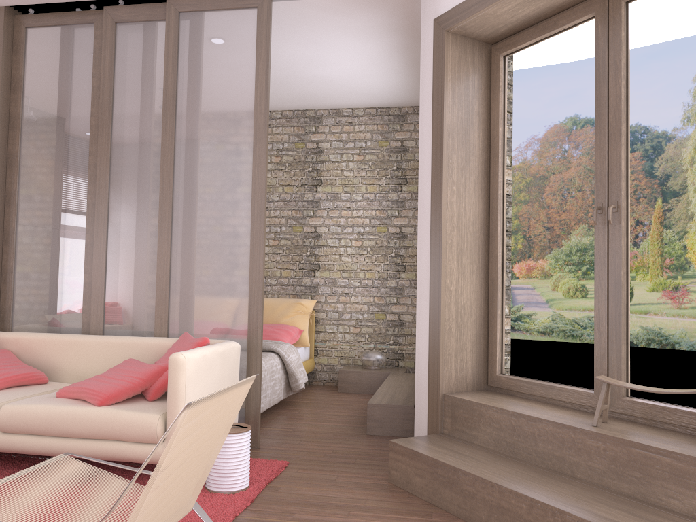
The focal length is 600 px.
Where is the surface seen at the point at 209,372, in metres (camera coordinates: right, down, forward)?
(-0.81, 0.65, 3.50)

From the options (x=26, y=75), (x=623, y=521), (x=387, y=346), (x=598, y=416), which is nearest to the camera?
(x=623, y=521)

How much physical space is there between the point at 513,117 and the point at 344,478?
8.03ft

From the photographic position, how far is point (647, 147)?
9.89 feet

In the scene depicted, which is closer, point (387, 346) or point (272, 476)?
point (272, 476)

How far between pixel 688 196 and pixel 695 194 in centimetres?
3

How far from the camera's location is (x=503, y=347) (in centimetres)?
380

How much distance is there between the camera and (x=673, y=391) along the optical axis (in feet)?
8.77

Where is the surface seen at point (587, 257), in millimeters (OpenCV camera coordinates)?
(1308, -17, 3291)

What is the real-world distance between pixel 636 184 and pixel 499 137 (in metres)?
1.05

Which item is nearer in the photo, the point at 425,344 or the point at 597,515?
the point at 597,515

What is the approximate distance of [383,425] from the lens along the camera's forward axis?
181 inches

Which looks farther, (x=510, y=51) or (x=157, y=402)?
(x=510, y=51)

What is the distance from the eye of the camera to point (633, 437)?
2.68 m

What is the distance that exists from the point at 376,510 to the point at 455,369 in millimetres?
1072

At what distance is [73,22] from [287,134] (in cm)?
292

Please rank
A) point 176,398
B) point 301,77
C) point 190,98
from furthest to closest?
1. point 301,77
2. point 190,98
3. point 176,398

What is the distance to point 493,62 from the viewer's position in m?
3.96

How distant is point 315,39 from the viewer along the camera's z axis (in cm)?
515

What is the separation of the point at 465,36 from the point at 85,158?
9.63 ft

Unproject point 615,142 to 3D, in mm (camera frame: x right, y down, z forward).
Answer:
(1398, -620, 3150)

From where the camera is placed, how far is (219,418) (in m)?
2.21

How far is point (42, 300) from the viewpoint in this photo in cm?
461
